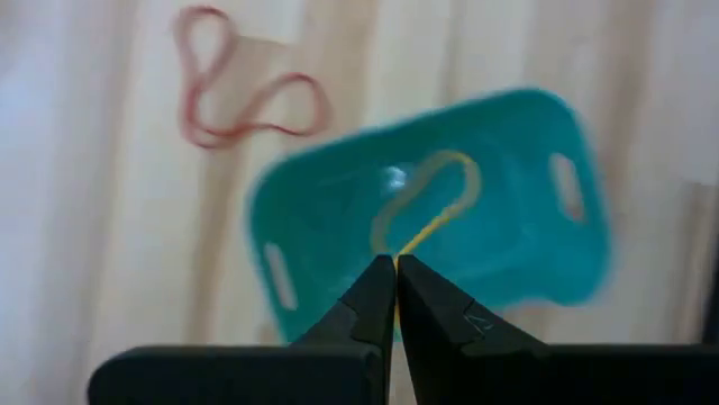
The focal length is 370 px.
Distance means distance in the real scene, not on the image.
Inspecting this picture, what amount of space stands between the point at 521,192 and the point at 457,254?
0.052 metres

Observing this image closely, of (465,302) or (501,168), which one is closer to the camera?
(465,302)

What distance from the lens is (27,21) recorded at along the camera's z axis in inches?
8.00

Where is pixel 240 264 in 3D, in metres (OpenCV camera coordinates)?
(-0.073, 0.035, 0.218)

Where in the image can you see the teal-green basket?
(528, 169)

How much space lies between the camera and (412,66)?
0.215 metres

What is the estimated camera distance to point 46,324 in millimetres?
214

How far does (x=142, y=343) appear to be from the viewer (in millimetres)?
218

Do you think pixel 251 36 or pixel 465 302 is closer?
pixel 465 302

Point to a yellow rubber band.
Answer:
(428, 201)

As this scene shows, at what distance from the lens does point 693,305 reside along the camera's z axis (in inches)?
9.20

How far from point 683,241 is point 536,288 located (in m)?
0.121

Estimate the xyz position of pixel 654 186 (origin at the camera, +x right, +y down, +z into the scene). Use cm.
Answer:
(18.4, -1.2, 22.7)

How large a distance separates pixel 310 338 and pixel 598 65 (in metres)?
0.246

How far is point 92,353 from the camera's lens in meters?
0.216

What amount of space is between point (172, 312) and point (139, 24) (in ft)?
0.554

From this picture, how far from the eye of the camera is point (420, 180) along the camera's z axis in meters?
0.212

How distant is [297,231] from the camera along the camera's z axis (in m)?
0.196

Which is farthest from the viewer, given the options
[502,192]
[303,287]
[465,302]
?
[502,192]
